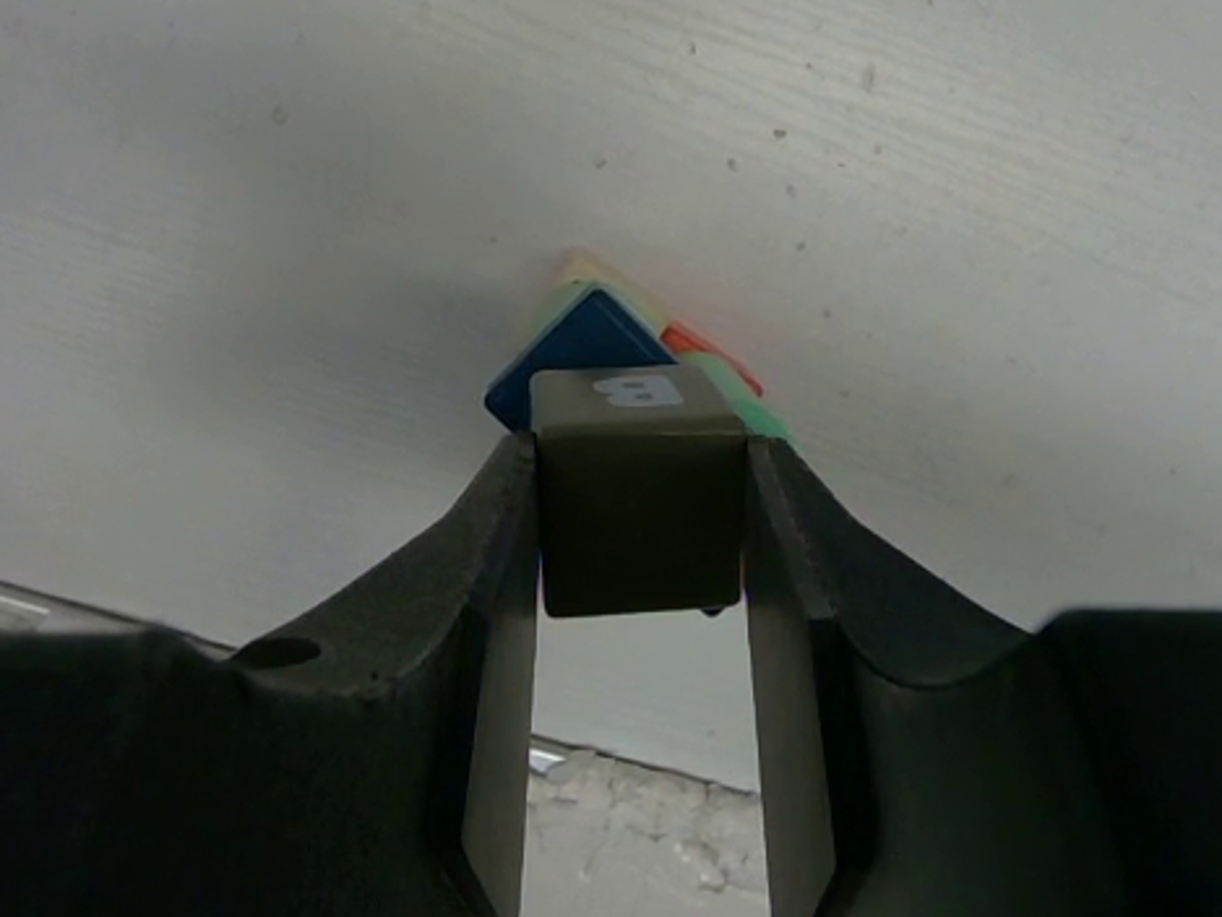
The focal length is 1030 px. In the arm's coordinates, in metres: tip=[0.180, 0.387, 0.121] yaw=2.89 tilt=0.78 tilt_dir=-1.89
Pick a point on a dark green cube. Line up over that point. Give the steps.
Dark green cube: at (637, 444)
Going straight down, the gripper lands at: (651, 439)
Error right in the picture ≈ -0.003 m
Error up in the picture ≈ 0.001 m
Picture right, in the arm's axes = (cos(yaw), sin(yaw)) = (cos(2.89), sin(2.89)) = (-0.969, 0.249)
Picture up, in the arm's axes = (-sin(yaw), cos(yaw)) = (-0.249, -0.969)
Move = error right × picture right + error up × picture up = -0.003 × (-0.969, 0.249) + 0.001 × (-0.249, -0.969) = (0.003, -0.002) m
Goal = tip + move = (0.180, 0.387) + (0.003, -0.002) = (0.183, 0.385) m
Distance to move = √(0.003² + (-0.002)²) = 0.004 m
Lined up before moving (within 0.02 m)? 0.004 < 0.02, so yes
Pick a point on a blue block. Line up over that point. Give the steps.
Blue block: at (597, 332)
Going straight down, the gripper lands at: (651, 439)
Error right in the picture ≈ -0.008 m
Error up in the picture ≈ 0.011 m
Picture right, in the arm's axes = (cos(yaw), sin(yaw)) = (cos(2.89), sin(2.89)) = (-0.969, 0.249)
Picture up, in the arm's axes = (-sin(yaw), cos(yaw)) = (-0.249, -0.969)
Move = error right × picture right + error up × picture up = -0.008 × (-0.969, 0.249) + 0.011 × (-0.249, -0.969) = (0.005, -0.013) m
Goal = tip + move = (0.180, 0.387) + (0.005, -0.013) = (0.185, 0.374) m
Distance to move = √(0.005² + (-0.013)²) = 0.014 m
Lined up before moving (within 0.02 m)? 0.014 < 0.02, so yes
